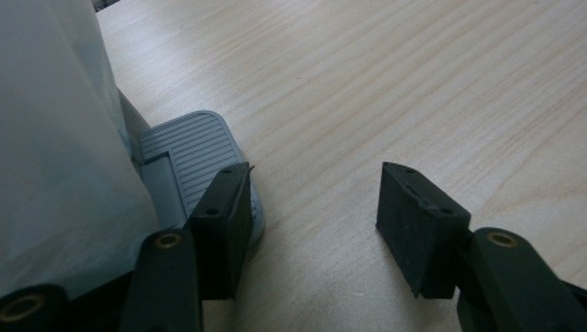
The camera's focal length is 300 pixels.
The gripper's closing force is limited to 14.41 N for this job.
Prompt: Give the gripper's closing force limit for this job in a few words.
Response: 14.41 N

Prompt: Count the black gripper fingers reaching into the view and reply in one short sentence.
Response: There are two gripper fingers.

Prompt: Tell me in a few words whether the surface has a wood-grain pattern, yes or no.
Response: Yes, it does.

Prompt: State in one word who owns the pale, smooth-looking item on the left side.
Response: Unknown

Prompt: how far between the grey ribbed pedal at [187, 154] and the point at [446, 237]
No need to be exact.
Response: 11 centimetres

